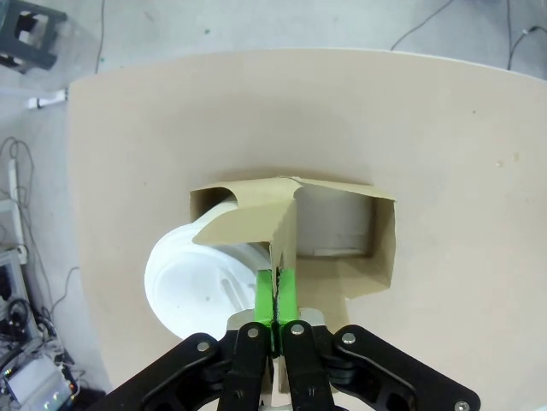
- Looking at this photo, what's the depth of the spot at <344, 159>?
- 330 mm.
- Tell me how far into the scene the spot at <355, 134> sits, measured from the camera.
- 324 mm.
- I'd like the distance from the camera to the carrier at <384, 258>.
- 301 mm.
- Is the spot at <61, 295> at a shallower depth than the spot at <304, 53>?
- No.
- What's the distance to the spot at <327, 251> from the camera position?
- 348 mm.
